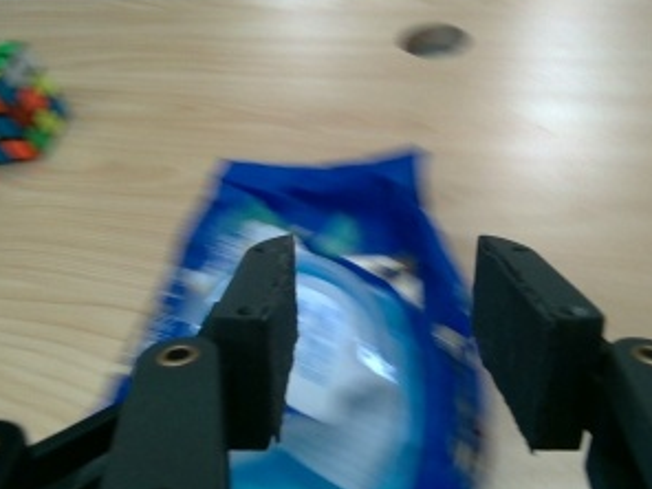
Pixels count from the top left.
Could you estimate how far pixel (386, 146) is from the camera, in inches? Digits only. 11.1
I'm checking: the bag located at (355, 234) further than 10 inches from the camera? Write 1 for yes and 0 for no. 0
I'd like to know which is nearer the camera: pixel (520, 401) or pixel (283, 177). pixel (520, 401)
